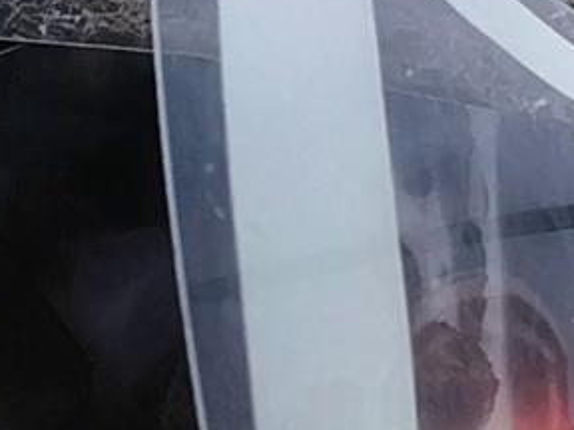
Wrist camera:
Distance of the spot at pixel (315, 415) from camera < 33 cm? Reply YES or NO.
YES
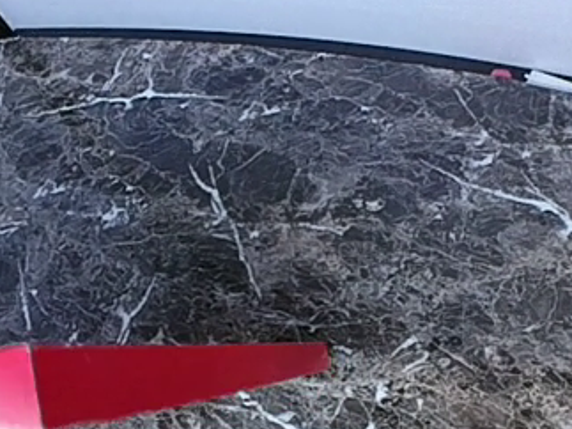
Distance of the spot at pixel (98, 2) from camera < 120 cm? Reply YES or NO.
YES
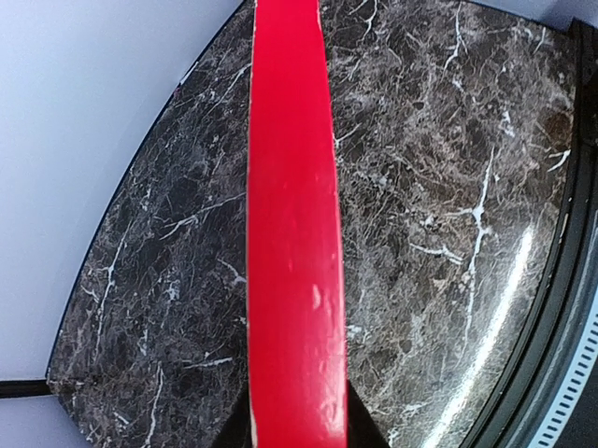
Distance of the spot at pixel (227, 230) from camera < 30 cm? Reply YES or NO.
NO
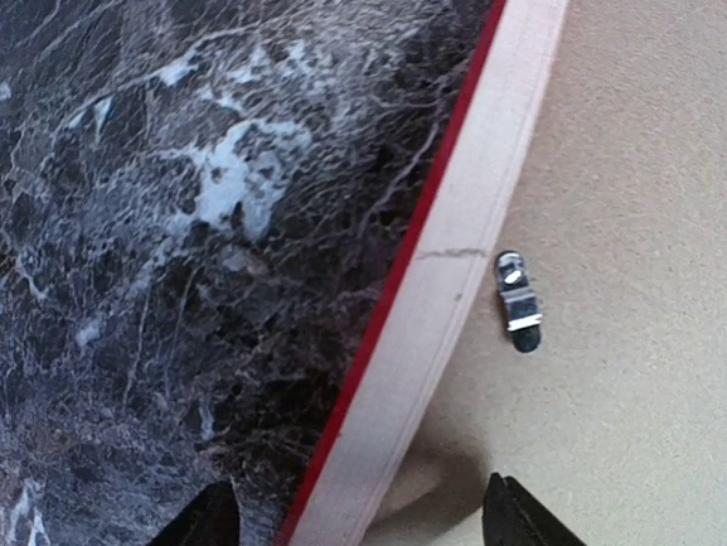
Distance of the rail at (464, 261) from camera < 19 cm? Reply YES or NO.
YES
